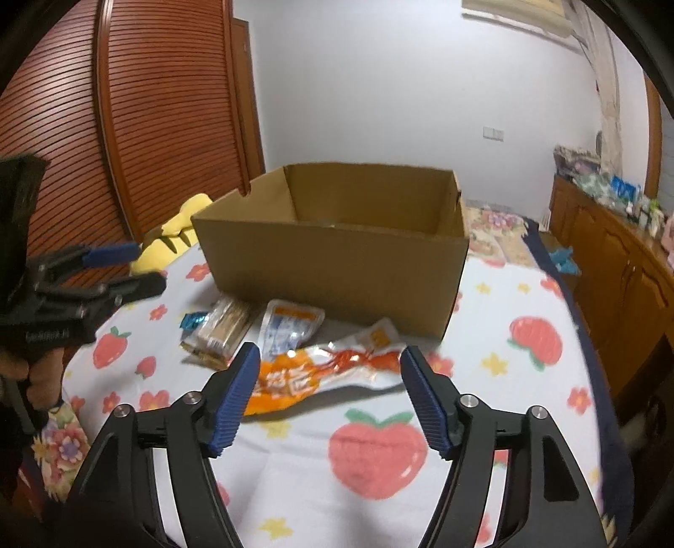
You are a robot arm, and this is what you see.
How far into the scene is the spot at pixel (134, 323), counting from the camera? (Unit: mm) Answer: The spot at pixel (134, 323) sits about 311 mm away.
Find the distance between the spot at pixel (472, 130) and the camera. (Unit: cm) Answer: The camera is 147.6 cm from the spot at pixel (472, 130).
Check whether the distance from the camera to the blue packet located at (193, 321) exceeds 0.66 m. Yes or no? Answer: No.
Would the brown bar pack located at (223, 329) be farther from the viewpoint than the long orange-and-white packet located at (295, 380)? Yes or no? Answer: Yes.
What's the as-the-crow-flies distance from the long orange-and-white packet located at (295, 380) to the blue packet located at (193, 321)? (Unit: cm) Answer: About 15.8 cm.
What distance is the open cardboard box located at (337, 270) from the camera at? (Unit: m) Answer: Close to 0.241 m.
